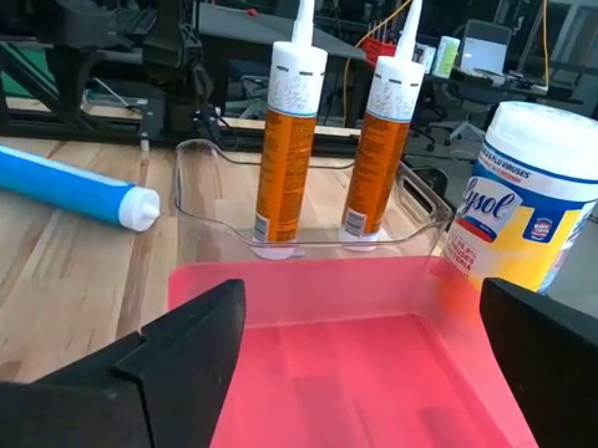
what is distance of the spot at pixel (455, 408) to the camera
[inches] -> around 12.3 inches
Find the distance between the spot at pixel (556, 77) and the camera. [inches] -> around 162.9 inches
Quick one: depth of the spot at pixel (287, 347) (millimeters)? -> around 345 millimeters
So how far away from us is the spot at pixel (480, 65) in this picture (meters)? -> around 3.015 meters
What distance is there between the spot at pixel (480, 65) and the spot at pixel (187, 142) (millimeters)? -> around 3042 millimeters
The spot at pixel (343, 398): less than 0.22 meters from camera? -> no
